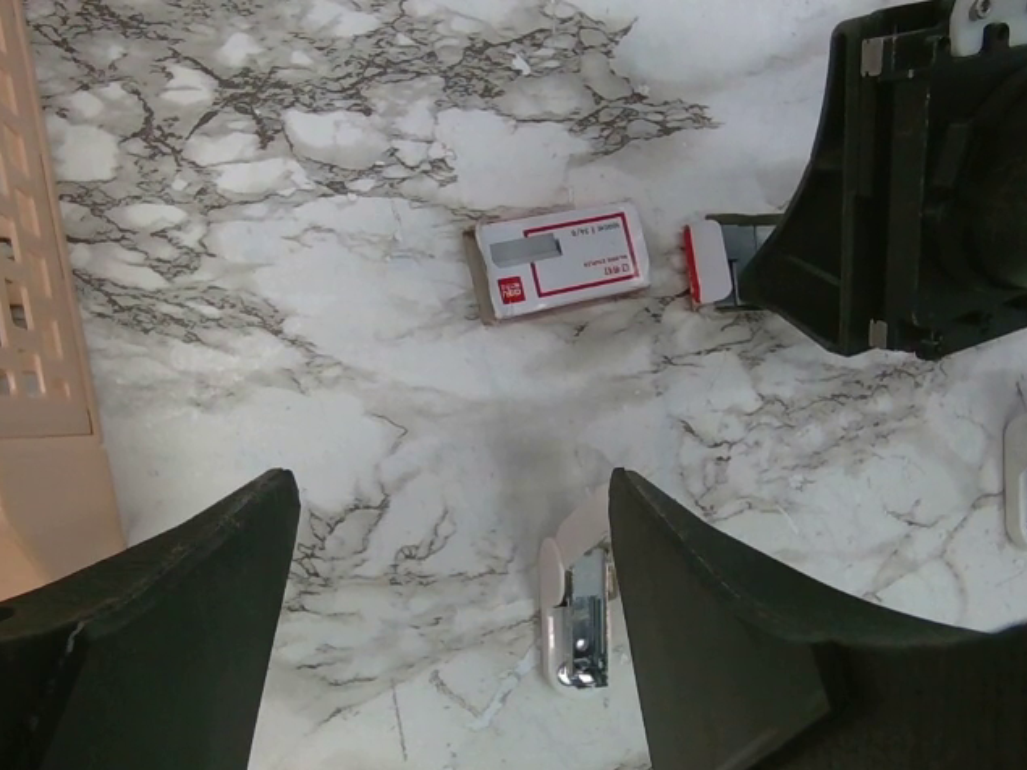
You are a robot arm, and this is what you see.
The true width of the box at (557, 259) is 36 mm.
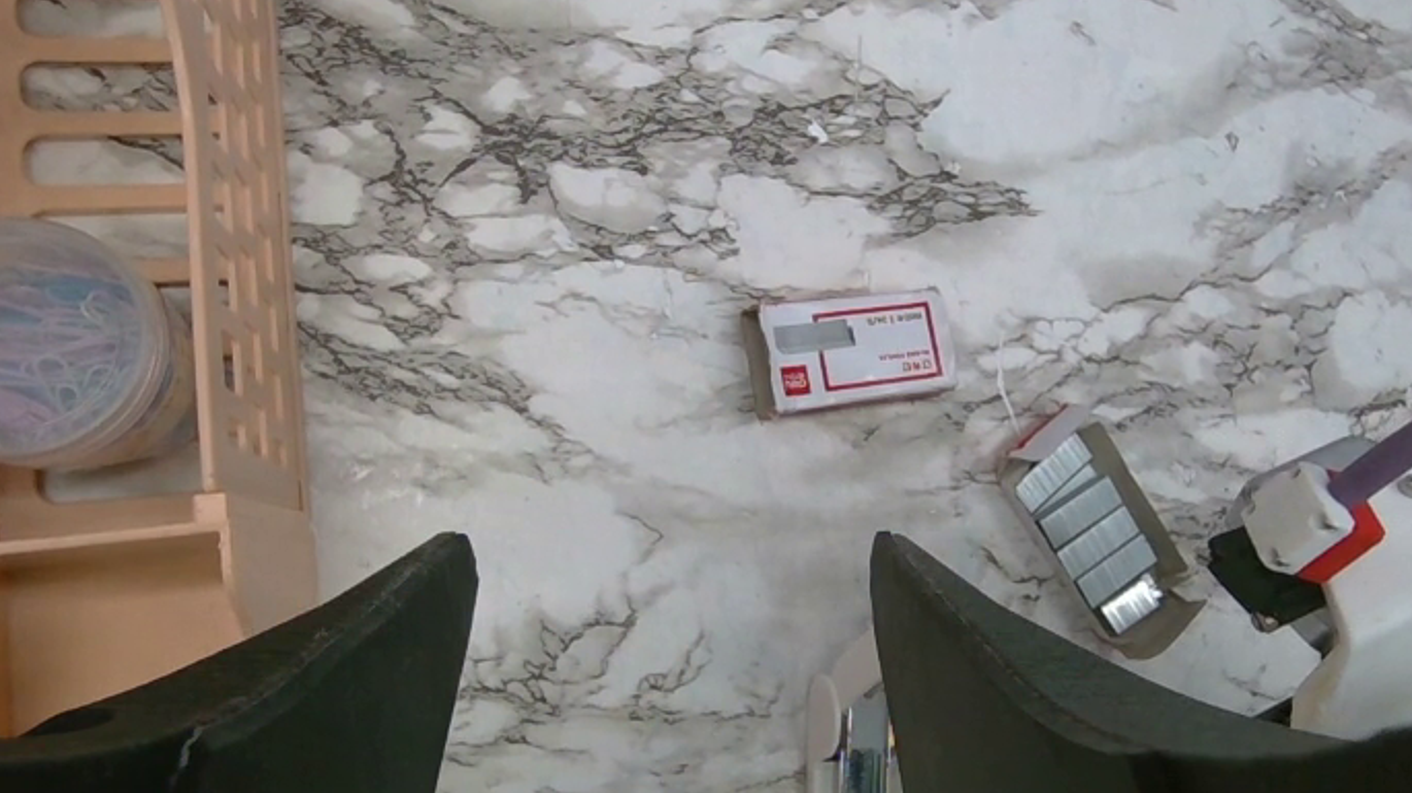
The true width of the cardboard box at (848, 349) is 37 mm.
